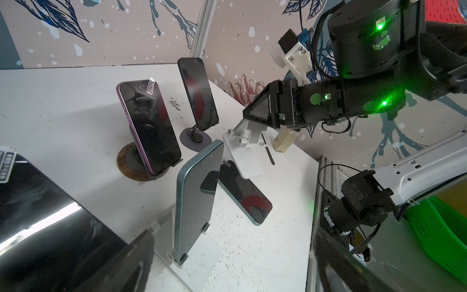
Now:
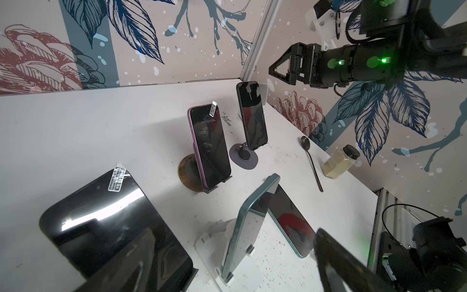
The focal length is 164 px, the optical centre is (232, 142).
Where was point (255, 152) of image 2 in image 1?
[206, 133]
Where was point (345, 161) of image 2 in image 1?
[291, 134]
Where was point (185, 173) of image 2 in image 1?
[126, 163]
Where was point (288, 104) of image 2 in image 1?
[239, 88]
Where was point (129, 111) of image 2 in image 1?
[40, 98]
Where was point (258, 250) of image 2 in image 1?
[216, 227]
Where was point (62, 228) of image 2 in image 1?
out of view
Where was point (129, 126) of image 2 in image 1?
[42, 116]
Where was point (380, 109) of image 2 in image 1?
hidden
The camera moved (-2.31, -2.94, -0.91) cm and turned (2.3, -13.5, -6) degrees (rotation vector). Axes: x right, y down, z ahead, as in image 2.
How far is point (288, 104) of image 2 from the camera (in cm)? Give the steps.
In image 1: (239, 88)
Lens distortion: small
With the camera's turn undone = (239, 88) rotated by (-2.3, 13.5, 6) degrees = (284, 96)
Disparity in y = 96 - 104 = -8 px, too small to triangulate
Estimated depth: about 75.7 cm
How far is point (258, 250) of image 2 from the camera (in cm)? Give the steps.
In image 1: (216, 227)
Lens distortion: small, but non-square pixels can throw off triangulation
Estimated depth: about 29.9 cm
